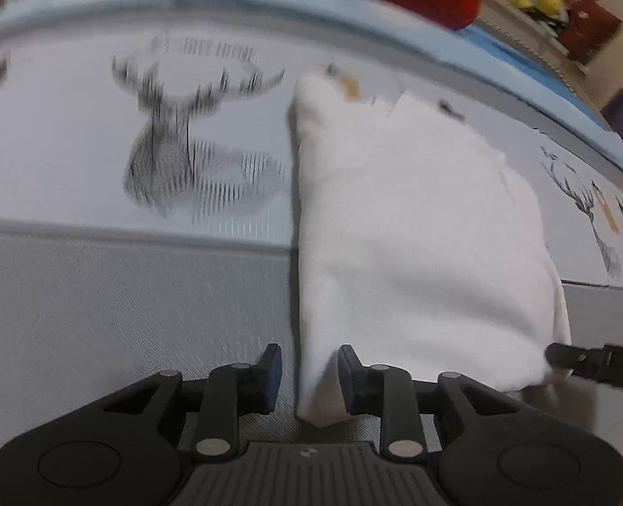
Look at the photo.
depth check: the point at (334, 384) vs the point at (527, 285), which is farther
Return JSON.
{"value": "point at (527, 285)"}
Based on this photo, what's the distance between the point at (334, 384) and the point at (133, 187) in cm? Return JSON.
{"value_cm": 19.1}
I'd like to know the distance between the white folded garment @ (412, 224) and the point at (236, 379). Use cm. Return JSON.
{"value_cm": 14.8}
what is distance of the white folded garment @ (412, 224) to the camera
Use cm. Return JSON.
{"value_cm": 20.0}
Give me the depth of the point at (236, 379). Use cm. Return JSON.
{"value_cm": 9.4}
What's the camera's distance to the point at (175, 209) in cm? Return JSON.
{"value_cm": 21.4}
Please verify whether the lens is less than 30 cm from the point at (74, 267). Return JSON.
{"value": true}
